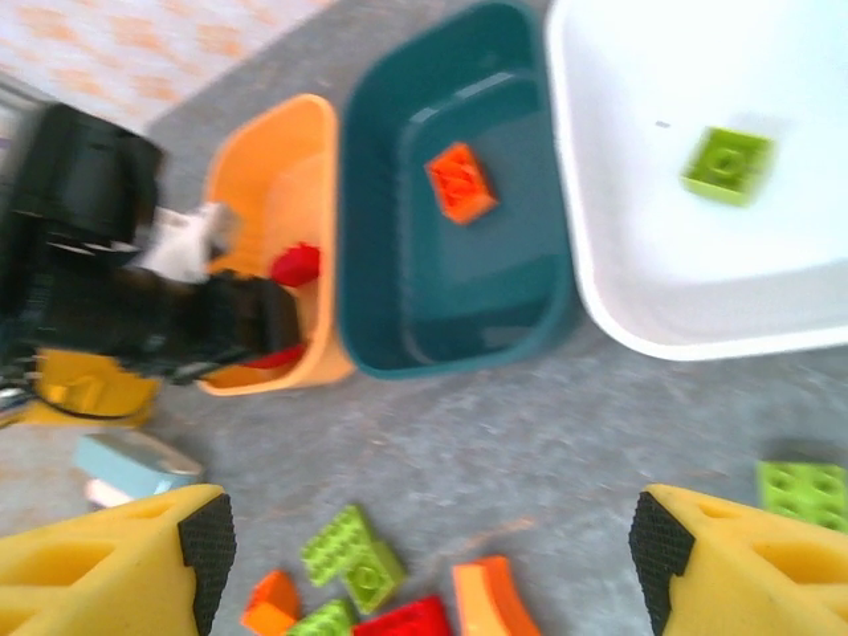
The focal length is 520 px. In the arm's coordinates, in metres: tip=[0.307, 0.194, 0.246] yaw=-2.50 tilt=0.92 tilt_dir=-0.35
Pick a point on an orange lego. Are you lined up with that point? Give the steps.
Orange lego: at (493, 610)
Where the gripper would land if lowered straight down: (684, 477)
Offset right in the image ≈ -0.100 m
Offset up in the image ≈ -0.070 m
Image right, in the arm's axes = (cos(yaw), sin(yaw)) = (cos(-2.50), sin(-2.50)) = (-0.801, -0.598)
Image up, in the arm's axes = (-sin(yaw), cos(yaw)) = (0.598, -0.801)
Move = offset right × image right + offset up × image up = -0.100 × (-0.801, -0.598) + (-0.070) × (0.598, -0.801) = (0.038, 0.116) m
New position = tip + move = (0.307, 0.194) + (0.038, 0.116) = (0.345, 0.310) m
Distance to move = √(0.038² + 0.116²) = 0.122 m
Lined up (within 0.02 m)? 0.122 ≥ 0.02, so no
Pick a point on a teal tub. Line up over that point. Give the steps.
Teal tub: at (440, 297)
Where the gripper would land if lowered straight down: (684, 477)
Offset right in the image ≈ -0.150 m
Offset up in the image ≈ 0.126 m
Image right, in the arm's axes = (cos(yaw), sin(yaw)) = (cos(-2.50), sin(-2.50)) = (-0.801, -0.598)
Image up, in the arm's axes = (-sin(yaw), cos(yaw)) = (0.598, -0.801)
Move = offset right × image right + offset up × image up = -0.150 × (-0.801, -0.598) + 0.126 × (0.598, -0.801) = (0.195, -0.011) m
New position = tip + move = (0.307, 0.194) + (0.195, -0.011) = (0.502, 0.183) m
Distance to move = √(0.195² + (-0.011)²) = 0.195 m
Already lined up (within 0.02 m)? 0.195 ≥ 0.02, so no
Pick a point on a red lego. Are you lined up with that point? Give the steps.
Red lego: at (422, 616)
Where the gripper would land if lowered straight down: (684, 477)
Offset right in the image ≈ -0.156 m
Offset up in the image ≈ -0.085 m
Image right, in the arm's axes = (cos(yaw), sin(yaw)) = (cos(-2.50), sin(-2.50)) = (-0.801, -0.598)
Image up, in the arm's axes = (-sin(yaw), cos(yaw)) = (0.598, -0.801)
Move = offset right × image right + offset up × image up = -0.156 × (-0.801, -0.598) + (-0.085) × (0.598, -0.801) = (0.074, 0.161) m
New position = tip + move = (0.307, 0.194) + (0.074, 0.161) = (0.381, 0.355) m
Distance to move = √(0.074² + 0.161²) = 0.177 m
Lined up (within 0.02 m)? 0.177 ≥ 0.02, so no
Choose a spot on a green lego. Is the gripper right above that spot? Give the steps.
Green lego: at (725, 171)
Where the gripper would land if lowered straight down: (684, 477)
Offset right in the image ≈ 0.045 m
Offset up in the image ≈ 0.154 m
Image right, in the arm's axes = (cos(yaw), sin(yaw)) = (cos(-2.50), sin(-2.50)) = (-0.801, -0.598)
Image up, in the arm's axes = (-sin(yaw), cos(yaw)) = (0.598, -0.801)
Move = offset right × image right + offset up × image up = 0.045 × (-0.801, -0.598) + 0.154 × (0.598, -0.801) = (0.056, -0.150) m
New position = tip + move = (0.307, 0.194) + (0.056, -0.150) = (0.363, 0.044) m
Distance to move = √(0.056² + (-0.150)²) = 0.160 m
Lined up (within 0.02 m)? 0.160 ≥ 0.02, so no
